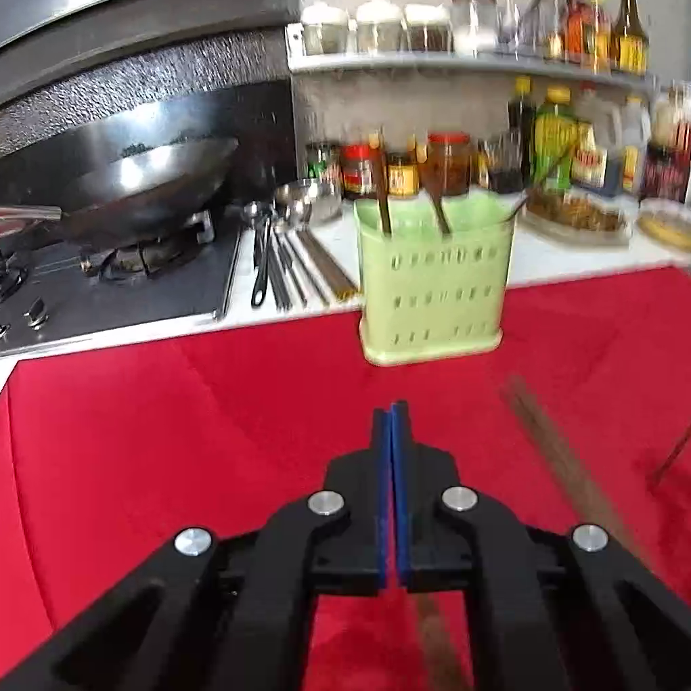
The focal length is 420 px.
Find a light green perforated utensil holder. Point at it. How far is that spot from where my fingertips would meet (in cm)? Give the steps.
Where the fingertips would meet: pixel (383, 428), depth ~ 13.1 cm
Light green perforated utensil holder: pixel (432, 287), depth ~ 36.6 cm
Forward = object depth - fingertip depth = 36.6 - 13.1 = 23.5 cm
Right of the fingertips ~ 4.3 cm
Down from the fingertips ~ -6.2 cm
Straight-line distance = sqrt(forward**2 + right**2 + down**2) = sqrt(23.5**2 + 4.3**2 + (-6.2)**2) = 24.7 cm
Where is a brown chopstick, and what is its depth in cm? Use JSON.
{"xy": [439, 656], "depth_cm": 18.3}
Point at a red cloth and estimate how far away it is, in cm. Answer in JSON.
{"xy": [170, 439], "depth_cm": 32.1}
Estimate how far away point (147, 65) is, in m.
0.595
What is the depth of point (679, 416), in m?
0.317
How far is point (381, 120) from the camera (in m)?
0.774
